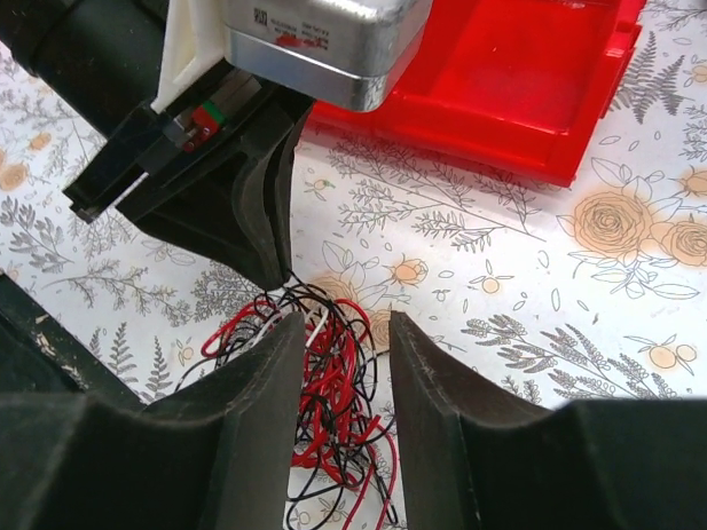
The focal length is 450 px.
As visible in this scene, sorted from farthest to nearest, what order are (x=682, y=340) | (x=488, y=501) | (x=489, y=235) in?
(x=489, y=235) → (x=682, y=340) → (x=488, y=501)

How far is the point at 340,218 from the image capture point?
29.5cm

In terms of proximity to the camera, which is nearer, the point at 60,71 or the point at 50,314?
the point at 60,71

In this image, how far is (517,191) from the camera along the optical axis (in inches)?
10.82

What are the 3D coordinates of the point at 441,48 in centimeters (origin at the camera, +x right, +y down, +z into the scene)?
(6.4, -15.7, 32.5)

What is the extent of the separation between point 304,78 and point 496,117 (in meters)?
0.16

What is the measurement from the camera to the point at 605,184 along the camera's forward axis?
0.866 feet

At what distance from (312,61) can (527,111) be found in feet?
0.76

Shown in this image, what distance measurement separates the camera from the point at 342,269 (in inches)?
11.00

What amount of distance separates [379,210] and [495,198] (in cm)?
7.2

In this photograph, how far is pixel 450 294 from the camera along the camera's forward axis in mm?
258

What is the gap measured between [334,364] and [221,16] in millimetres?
178

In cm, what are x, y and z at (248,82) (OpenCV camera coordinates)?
(-3.2, -5.5, 13.5)

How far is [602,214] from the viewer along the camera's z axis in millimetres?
258

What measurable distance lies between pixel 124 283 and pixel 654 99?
0.37 m

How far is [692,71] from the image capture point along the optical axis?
28.2 centimetres

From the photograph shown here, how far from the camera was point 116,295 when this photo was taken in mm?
309

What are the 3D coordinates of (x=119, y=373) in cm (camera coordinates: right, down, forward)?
(-14.9, 6.9, 28.4)

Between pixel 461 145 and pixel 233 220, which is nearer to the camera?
pixel 233 220

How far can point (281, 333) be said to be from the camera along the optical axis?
0.392 ft

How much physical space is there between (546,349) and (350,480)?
0.400 feet

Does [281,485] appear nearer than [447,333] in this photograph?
Yes

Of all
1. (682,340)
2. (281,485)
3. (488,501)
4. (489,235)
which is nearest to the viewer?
(488,501)
